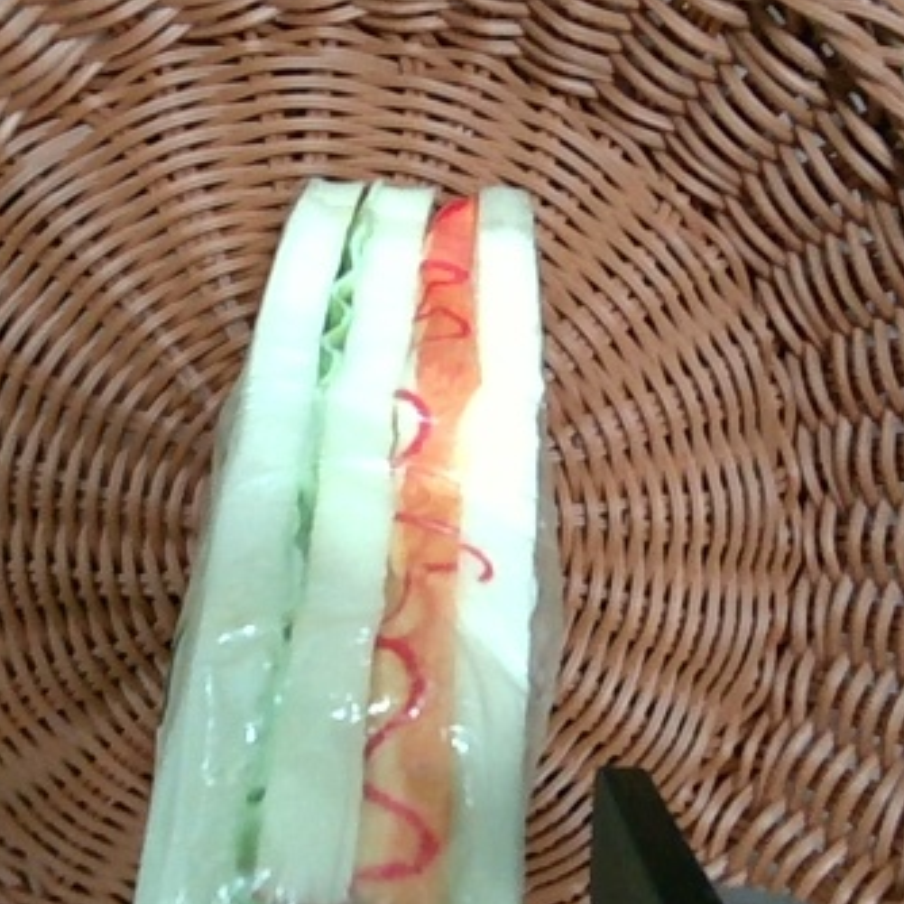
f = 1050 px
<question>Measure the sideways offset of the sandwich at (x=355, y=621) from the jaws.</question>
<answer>Something like 1.0 cm right.</answer>
